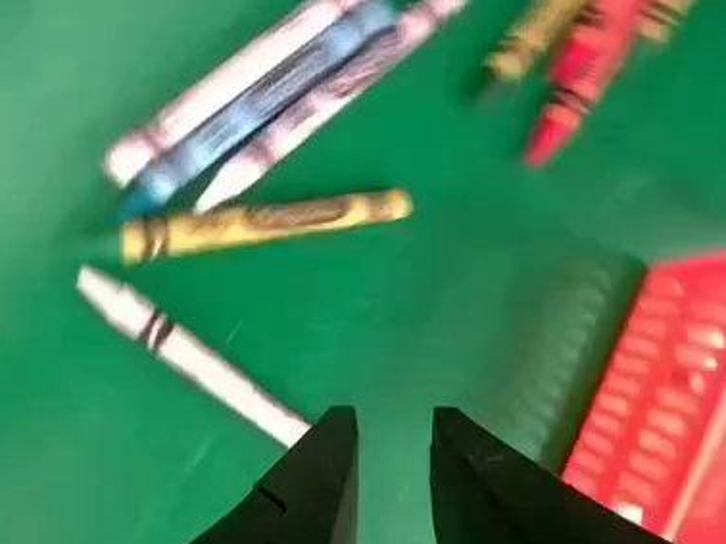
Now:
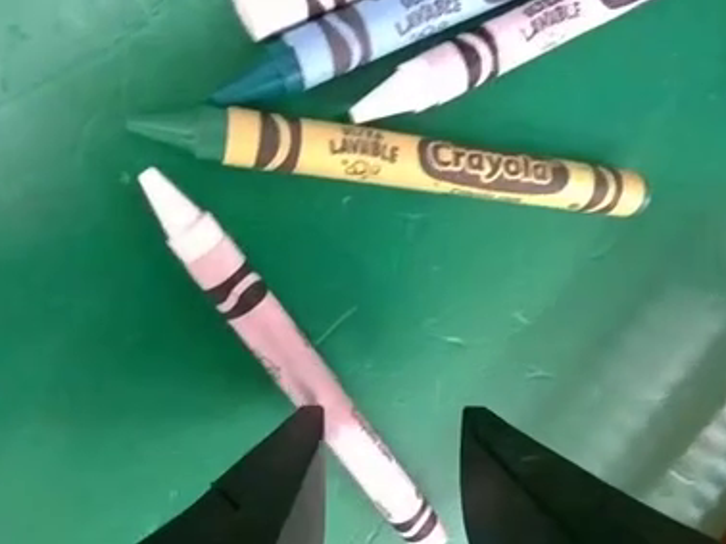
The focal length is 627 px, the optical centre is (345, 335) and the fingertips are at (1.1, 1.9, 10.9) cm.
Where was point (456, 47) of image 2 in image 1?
[247, 151]
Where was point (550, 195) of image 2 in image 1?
[341, 219]
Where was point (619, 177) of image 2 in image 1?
[386, 195]
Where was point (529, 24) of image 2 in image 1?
[290, 123]
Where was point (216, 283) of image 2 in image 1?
[141, 329]
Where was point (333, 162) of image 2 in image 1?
[192, 240]
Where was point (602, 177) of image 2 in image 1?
[374, 198]
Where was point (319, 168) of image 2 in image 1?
[185, 246]
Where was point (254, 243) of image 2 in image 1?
[160, 299]
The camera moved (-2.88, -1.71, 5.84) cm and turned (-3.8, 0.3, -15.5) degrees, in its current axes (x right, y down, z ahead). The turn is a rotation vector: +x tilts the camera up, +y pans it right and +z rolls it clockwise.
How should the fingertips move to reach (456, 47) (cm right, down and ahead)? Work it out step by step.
Match in image 1: (247, 151)
Lens distortion: small
With the camera's turn undone = (247, 151) rotated by (3.8, -0.3, 15.5) degrees = (301, 85)
Parallax in x = 301 - 456 = -155 px
Pixels from centre = 301 - 345 = -44 px
Depth = (focal length · move right - pixels from centre · move ahead) / parallax = (627 · (-2.88) - (-44) · 5.84) / (-155) = (-1805.76 - (-256.96)) / (-155) = -1548.8 / (-155) = 10.0 cm
Right of the camera = (x - centre x) · depth / focal length = (456 - 345) · 10.0 / 627 = 1.8 cm
Down from the camera = (y - centre y) · depth / focal length = (47 - 335) · 10.0 / 627 = -4.6 cm
From the fingertips = (right, down, depth) - fingertips = (1.8, -4.6, 10.0) - (1.1, 1.9, 10.9) = (0.7, -6.5, -0.9) cm
Between the fingers? no
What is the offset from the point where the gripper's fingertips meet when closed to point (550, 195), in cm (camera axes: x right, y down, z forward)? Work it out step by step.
Match in image 1: (341, 219)
Lens distortion: small
With the camera's turn undone = (341, 219) rotated by (3.8, -0.3, 15.5) degrees = (375, 179)
Parallax in x = 375 - 550 = -175 px
Pixels from centre = 375 - 345 = 30 px
Depth = (focal length · move right - pixels from centre · move ahead) / parallax = (627 · (-2.88) - 30 · 5.84) / (-175) = (-1805.76 - 175.2) / (-175) = -1980.96 / (-175) = 11.3 cm
Right of the camera = (x - centre x) · depth / focal length = (550 - 345) · 11.3 / 627 = 3.7 cm
Down from the camera = (y - centre y) · depth / focal length = (195 - 335) · 11.3 / 627 = -2.5 cm
From the fingertips = (right, down, depth) - fingertips = (3.7, -2.5, 11.3) - (1.1, 1.9, 10.9) = (2.6, -4.4, 0.4) cm
Between the fingers? no
